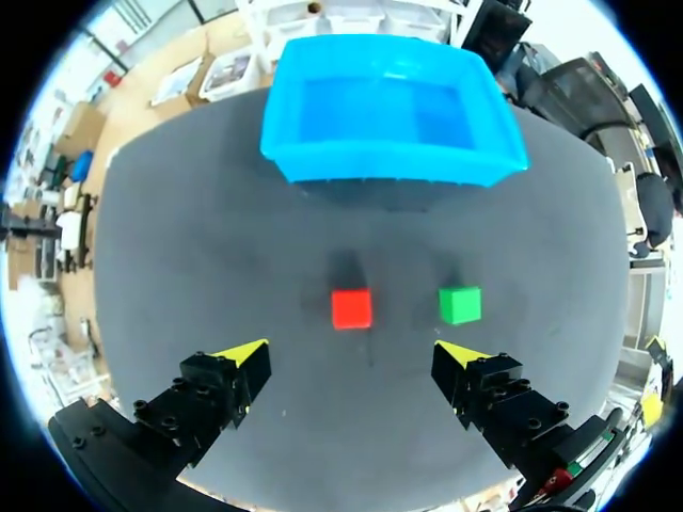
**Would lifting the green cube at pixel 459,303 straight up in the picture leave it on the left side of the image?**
no

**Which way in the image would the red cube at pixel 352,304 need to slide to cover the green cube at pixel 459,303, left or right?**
right

